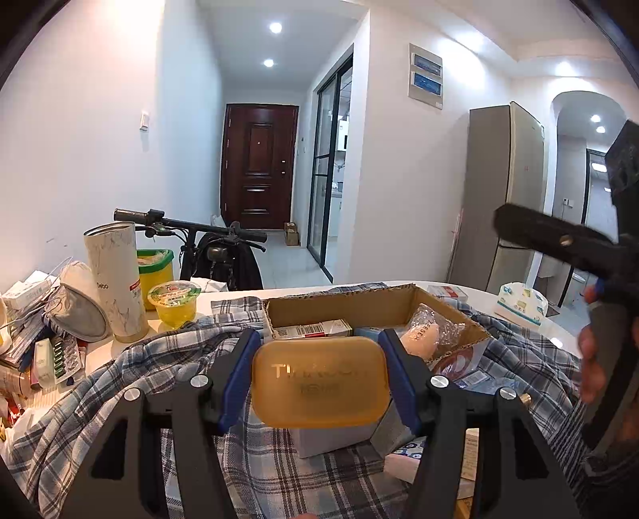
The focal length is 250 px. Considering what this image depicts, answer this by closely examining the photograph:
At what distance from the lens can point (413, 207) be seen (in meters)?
1.598

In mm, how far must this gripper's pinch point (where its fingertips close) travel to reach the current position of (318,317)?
149

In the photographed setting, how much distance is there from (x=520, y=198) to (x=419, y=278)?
103.3cm

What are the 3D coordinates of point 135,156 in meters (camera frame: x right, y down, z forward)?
(-0.883, -0.548, 0.844)

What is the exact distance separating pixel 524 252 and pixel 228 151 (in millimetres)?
4051

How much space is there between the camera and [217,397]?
0.226 ft

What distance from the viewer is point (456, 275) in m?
1.773

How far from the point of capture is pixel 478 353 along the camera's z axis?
20.7 cm

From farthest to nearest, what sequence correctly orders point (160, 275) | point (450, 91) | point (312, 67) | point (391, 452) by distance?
point (312, 67) > point (450, 91) > point (160, 275) > point (391, 452)

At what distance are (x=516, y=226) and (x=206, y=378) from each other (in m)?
0.146

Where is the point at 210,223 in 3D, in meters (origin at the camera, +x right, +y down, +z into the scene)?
(-1.446, -0.620, 3.016)

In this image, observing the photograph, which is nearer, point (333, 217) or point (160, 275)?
point (160, 275)

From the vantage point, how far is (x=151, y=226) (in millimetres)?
536

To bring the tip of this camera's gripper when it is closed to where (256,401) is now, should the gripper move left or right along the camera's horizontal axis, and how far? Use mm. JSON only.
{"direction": "left", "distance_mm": 27}

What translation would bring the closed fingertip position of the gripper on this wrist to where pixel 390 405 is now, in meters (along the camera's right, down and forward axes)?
(0.060, 0.077, 0.045)

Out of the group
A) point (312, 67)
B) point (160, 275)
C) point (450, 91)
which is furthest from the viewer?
point (312, 67)

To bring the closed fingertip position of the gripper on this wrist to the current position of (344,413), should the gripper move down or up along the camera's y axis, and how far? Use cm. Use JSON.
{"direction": "down", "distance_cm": 2.6}

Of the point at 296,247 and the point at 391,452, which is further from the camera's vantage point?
the point at 296,247

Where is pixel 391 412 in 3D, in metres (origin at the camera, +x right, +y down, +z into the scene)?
(0.060, 0.118, 0.172)

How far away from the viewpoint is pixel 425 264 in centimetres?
178.7

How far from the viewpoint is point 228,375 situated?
0.080 m

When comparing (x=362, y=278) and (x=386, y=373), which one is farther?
(x=362, y=278)

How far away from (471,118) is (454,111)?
16.6 cm

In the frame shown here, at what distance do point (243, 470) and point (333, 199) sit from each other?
2562 millimetres

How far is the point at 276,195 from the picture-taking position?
3878 mm

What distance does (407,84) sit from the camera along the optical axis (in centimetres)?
126.2

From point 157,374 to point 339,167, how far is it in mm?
2504
